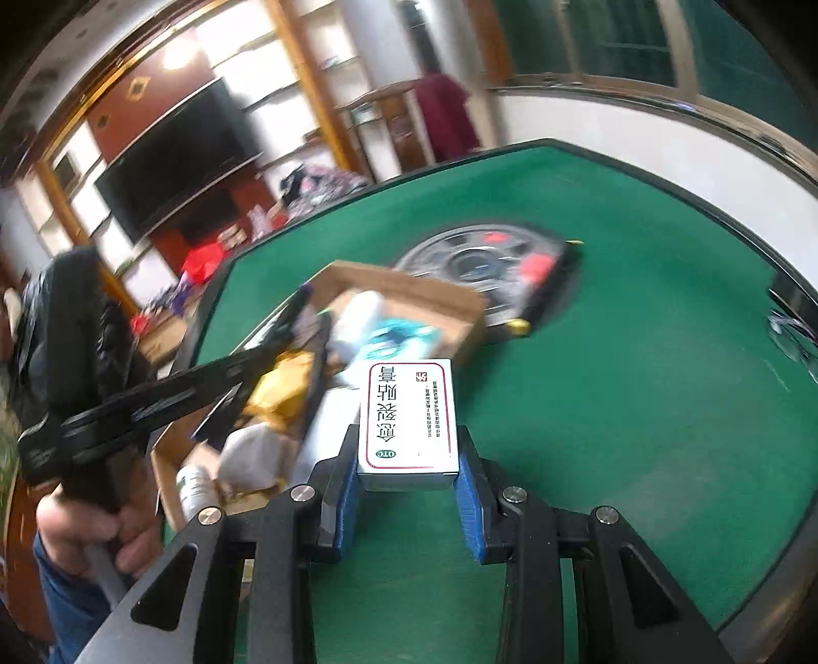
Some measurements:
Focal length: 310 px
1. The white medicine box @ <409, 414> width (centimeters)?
3
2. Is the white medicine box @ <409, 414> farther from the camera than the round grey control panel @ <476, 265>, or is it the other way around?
round grey control panel
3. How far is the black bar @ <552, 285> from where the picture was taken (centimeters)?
27
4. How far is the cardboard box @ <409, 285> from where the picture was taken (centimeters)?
28
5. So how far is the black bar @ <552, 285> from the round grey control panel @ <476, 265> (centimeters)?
9
